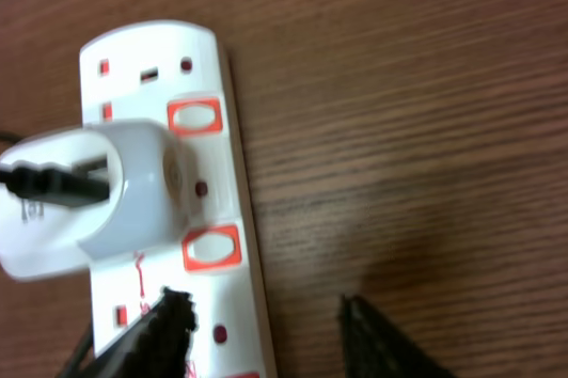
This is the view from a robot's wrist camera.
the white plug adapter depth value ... 10.7 centimeters
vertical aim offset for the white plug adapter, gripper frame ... Up by 1.1 centimeters
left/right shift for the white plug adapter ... Left by 7.0 centimeters
